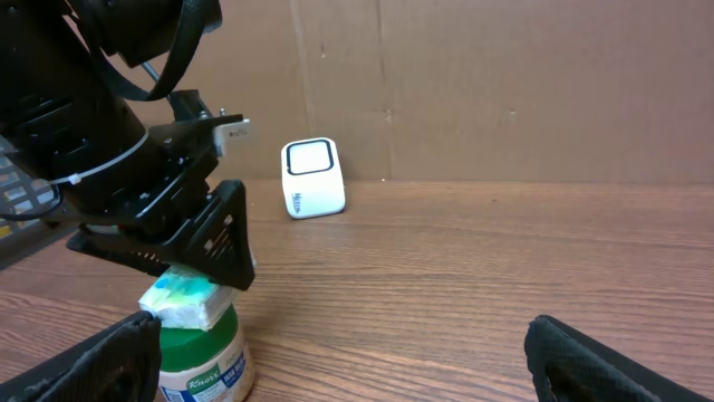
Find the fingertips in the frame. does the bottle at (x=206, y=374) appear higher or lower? lower
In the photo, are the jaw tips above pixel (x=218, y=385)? yes
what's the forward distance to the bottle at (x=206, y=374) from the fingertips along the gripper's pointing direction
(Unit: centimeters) 10.3
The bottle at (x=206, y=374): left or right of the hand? left
